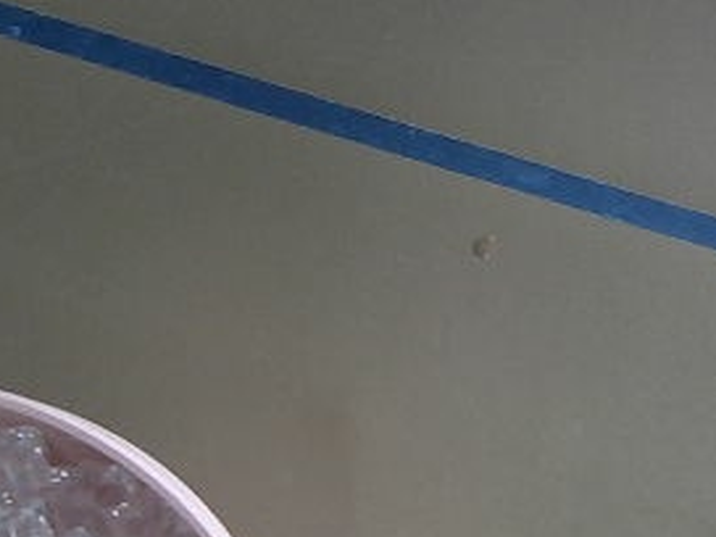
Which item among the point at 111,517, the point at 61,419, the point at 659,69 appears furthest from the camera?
the point at 659,69

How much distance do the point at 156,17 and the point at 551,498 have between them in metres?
0.20

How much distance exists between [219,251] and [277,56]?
0.06 meters

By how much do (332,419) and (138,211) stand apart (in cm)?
9.1

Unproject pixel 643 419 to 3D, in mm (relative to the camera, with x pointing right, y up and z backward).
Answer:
(92, -49, -385)

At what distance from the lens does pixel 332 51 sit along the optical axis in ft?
1.29

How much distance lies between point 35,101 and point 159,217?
5.3 cm

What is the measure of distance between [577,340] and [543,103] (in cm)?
7.7

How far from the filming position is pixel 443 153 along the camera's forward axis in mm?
390

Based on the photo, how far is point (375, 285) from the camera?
39.2 cm

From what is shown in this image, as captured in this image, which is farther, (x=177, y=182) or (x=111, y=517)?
(x=177, y=182)

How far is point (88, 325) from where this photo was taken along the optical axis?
1.309 ft

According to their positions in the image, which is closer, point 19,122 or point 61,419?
point 61,419

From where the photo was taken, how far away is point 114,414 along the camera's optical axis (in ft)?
1.31

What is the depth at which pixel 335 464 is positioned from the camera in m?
0.39

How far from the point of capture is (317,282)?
1.290 feet

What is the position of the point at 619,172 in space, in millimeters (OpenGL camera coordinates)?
(84, 31, -385)

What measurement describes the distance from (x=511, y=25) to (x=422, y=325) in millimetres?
100

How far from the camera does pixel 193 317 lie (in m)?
0.40

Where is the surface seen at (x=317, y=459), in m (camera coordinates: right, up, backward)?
(-0.013, -0.062, -0.393)

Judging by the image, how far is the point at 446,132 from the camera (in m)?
0.39

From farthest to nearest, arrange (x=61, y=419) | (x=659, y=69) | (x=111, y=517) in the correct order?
(x=659, y=69) > (x=111, y=517) > (x=61, y=419)

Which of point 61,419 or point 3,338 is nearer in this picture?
point 61,419
